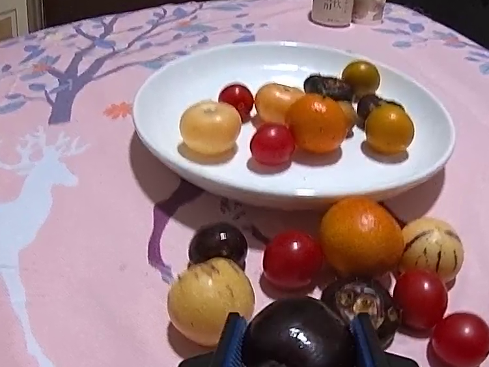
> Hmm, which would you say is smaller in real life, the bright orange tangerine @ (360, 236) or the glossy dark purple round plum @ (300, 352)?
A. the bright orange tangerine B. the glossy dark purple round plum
B
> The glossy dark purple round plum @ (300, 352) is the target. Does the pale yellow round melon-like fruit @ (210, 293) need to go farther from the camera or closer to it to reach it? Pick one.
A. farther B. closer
B
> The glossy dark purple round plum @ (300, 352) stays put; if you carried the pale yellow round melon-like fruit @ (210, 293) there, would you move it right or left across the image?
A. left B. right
B
